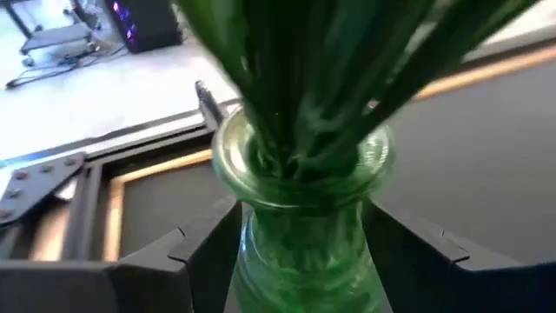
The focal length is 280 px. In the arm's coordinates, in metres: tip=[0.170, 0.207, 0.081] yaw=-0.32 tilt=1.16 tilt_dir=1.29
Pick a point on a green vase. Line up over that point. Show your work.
Green vase: at (309, 212)
Where the gripper would land: (310, 303)
Error right in the picture ≈ 0.001 m
Error up in the picture ≈ -0.019 m (measured in the arm's xy plane; from this camera angle, the point appears above the landing spot)
Picture right, in the arm's axes = (cos(yaw), sin(yaw)) = (cos(-0.32), sin(-0.32)) = (0.949, -0.315)
Picture up, in the arm's axes = (-sin(yaw), cos(yaw)) = (0.315, 0.949)
Move = error right · picture right + error up · picture up = 0.001 · (0.949, -0.315) + (-0.019) · (0.315, 0.949) = (-0.005, -0.018) m
Goal = tip + move = (0.170, 0.207) + (-0.005, -0.018) = (0.165, 0.189) m
Length of the move = √((-0.005)² + (-0.018)²) = 0.019 m
Lined up already (within 0.02 m)? 0.019 < 0.02, so yes
